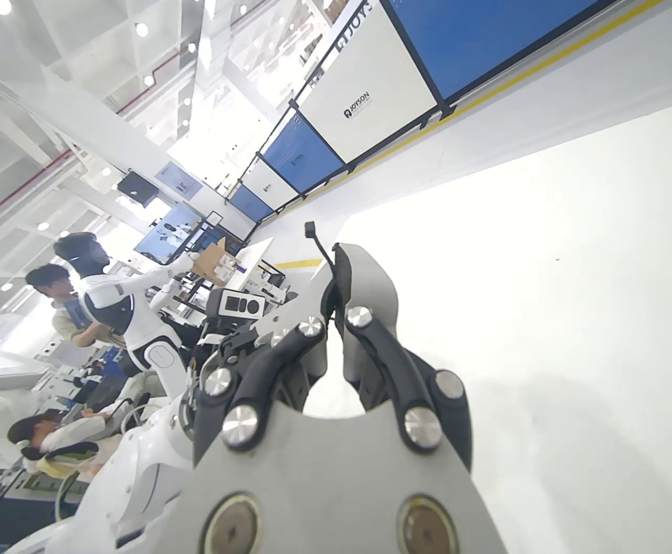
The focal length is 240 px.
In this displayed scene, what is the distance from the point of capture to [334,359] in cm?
44.0

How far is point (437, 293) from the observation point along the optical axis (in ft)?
1.218

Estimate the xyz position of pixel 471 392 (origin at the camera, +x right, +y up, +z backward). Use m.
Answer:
(0.134, -0.149, -0.263)

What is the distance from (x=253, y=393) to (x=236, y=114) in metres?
5.714

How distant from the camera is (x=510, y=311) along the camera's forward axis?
0.928 feet

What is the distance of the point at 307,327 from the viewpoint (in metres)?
0.086

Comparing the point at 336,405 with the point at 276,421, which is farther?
the point at 336,405

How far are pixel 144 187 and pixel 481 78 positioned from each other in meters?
4.161

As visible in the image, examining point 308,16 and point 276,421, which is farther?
point 308,16

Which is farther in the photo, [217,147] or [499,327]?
[217,147]

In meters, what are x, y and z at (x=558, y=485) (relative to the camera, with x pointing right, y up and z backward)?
(0.163, -0.179, -0.185)

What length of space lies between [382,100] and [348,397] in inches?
102.65

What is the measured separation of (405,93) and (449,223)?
7.438ft

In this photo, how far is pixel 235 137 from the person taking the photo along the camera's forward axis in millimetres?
4650

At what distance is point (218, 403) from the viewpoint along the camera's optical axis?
65mm

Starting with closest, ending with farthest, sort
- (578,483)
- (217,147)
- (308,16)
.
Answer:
(578,483)
(308,16)
(217,147)

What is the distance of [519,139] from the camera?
1.387 meters

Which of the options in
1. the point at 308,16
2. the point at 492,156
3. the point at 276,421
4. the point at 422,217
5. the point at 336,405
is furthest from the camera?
the point at 308,16

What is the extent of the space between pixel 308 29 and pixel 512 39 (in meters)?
3.818

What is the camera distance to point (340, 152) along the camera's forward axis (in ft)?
9.596

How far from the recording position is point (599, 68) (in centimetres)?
126.3

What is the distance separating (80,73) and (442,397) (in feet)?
16.314

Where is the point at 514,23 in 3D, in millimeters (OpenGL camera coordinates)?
(1092, 1598, -1577)
